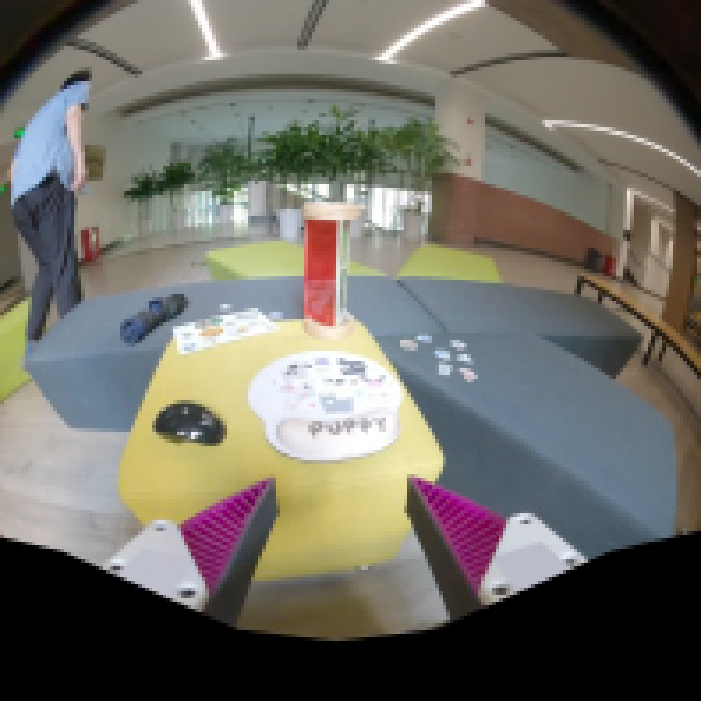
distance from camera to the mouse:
335 millimeters
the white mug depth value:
not in frame
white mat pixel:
<323, 401>
